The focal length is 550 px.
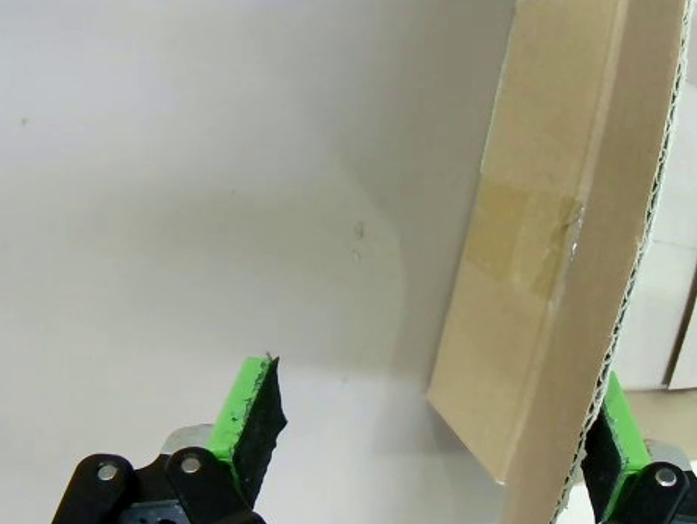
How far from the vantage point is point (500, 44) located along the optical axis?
29.6 cm

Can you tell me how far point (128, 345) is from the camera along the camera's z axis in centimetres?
28.9

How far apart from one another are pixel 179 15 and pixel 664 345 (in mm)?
420

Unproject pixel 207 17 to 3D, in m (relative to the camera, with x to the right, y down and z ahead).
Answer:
(-0.073, -0.122, 0.254)

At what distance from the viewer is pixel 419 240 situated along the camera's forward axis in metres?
0.317

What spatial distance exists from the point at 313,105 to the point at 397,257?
0.098 meters

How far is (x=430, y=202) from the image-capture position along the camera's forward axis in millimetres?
312

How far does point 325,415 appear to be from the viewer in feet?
1.088

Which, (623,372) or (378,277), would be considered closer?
(378,277)

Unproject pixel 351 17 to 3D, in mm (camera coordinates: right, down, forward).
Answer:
(0, -129, 272)

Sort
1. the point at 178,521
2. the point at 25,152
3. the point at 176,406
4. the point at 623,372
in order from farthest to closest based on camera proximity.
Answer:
the point at 623,372
the point at 176,406
the point at 25,152
the point at 178,521

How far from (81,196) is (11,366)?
109 millimetres

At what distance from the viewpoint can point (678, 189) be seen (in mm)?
358

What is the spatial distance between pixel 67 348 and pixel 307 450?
0.518 ft

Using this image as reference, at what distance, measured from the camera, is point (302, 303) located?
308 millimetres

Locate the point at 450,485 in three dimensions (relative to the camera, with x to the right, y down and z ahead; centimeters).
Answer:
(7.1, 16.4, 37.6)

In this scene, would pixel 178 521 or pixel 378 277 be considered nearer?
pixel 178 521

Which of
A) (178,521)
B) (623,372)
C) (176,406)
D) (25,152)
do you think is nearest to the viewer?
(178,521)

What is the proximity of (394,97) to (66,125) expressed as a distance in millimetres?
175

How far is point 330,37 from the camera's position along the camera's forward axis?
0.273 m

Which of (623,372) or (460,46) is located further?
(623,372)

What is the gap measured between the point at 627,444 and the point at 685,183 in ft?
1.108

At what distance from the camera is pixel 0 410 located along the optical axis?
0.908ft
